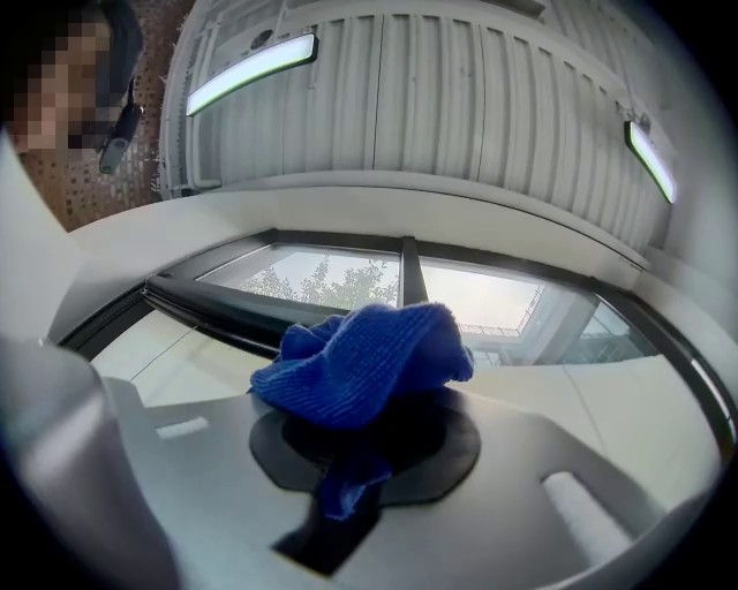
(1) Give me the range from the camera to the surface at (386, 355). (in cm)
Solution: approx. 6.5 centimetres
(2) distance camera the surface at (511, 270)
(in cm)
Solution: approx. 94.2 centimetres
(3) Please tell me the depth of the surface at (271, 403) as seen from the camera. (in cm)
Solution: approx. 6.0 centimetres
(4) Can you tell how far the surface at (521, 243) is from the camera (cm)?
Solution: approx. 88.8 centimetres
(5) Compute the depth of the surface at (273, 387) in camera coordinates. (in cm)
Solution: approx. 6.3 centimetres
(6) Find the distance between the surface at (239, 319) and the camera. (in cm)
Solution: approx. 29.4 centimetres
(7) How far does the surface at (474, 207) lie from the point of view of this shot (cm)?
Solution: approx. 87.6 centimetres
